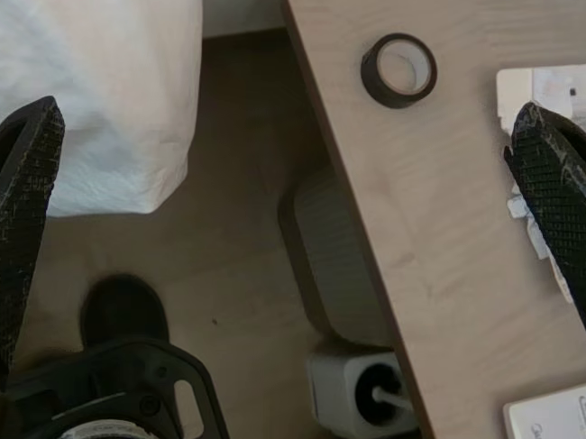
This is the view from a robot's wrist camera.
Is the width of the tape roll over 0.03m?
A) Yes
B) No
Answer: A
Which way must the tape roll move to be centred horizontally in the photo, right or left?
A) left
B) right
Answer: A
